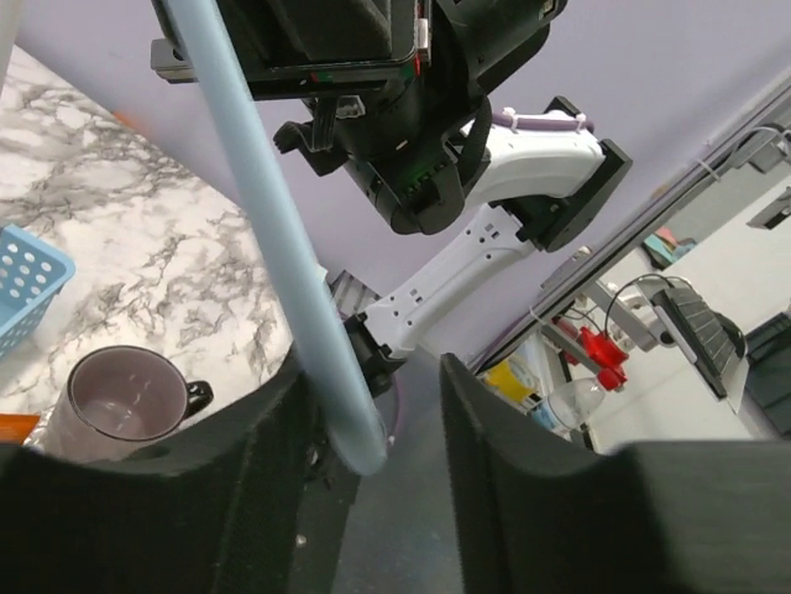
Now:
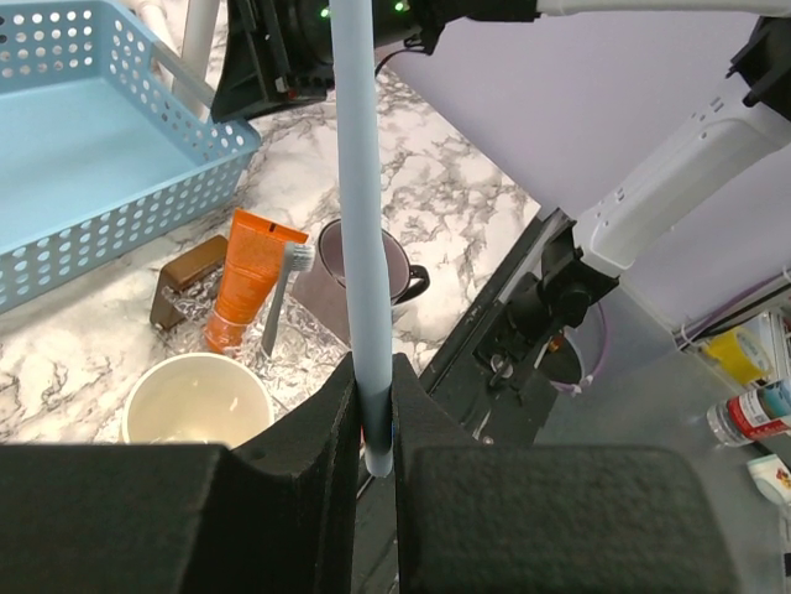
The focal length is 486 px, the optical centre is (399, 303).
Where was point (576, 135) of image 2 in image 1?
[350, 204]
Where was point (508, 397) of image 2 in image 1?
[317, 485]
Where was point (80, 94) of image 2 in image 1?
out of view
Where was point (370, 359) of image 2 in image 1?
moved
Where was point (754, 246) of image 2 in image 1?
[507, 291]
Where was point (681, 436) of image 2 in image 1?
hidden
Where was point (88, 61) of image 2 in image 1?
out of view
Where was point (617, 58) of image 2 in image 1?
hidden
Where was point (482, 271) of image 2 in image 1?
[275, 354]
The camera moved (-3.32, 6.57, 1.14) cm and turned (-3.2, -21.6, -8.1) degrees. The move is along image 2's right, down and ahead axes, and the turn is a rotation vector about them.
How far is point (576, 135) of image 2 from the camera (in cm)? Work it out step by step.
Same point in image 1: (350, 204)
Lens distortion: small
With the camera's turn undone = (350, 204) rotated by (3.2, 21.6, 8.1) degrees = (555, 178)
Shift in y = 178 - 135 = 43 px
Pixels from centre = 178 - 303 = -125 px
Depth = (focal length * move down - pixels from centre * move ahead) / shift = (486 * 6.57 - (-125) * 1.14) / 43 = (3193.02 - (-142.5)) / 43 = 3335.52 / 43 = 77.6 cm
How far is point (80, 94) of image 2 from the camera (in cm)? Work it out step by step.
Same point in image 1: out of view, so can't triangulate
Estimated depth ≈ 47.8 cm
